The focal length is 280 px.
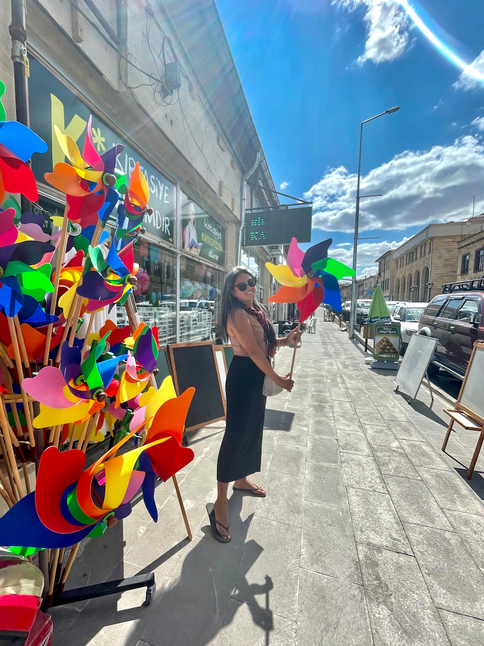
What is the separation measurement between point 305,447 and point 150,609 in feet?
6.56

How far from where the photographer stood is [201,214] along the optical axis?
5.62 m

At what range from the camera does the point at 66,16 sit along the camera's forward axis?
7.27 feet

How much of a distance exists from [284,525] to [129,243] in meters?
2.07

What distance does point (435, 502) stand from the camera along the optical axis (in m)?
2.20

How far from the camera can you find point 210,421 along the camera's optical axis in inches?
129

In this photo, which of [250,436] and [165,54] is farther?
[165,54]

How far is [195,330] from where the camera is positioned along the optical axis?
5637 millimetres

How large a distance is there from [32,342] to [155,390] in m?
0.56

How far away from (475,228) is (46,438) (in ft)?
171

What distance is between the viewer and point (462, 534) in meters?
1.88

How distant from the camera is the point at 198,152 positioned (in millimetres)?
4637

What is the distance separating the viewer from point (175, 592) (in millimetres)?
1466

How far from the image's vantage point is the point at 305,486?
235 cm

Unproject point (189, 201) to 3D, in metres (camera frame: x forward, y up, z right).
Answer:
(5.11, 2.26, -0.97)

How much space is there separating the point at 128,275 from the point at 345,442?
9.99 ft

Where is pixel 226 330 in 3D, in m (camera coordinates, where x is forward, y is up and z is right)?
(1.92, -0.05, -0.11)

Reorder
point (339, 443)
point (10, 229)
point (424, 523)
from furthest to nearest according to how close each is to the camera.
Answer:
point (339, 443) > point (424, 523) > point (10, 229)

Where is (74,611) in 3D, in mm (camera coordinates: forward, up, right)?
(1369, -1433, -836)

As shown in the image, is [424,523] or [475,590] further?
[424,523]

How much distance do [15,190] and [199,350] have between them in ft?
8.53

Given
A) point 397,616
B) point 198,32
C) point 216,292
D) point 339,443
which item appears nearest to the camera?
point 397,616

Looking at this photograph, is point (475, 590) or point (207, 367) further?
point (207, 367)
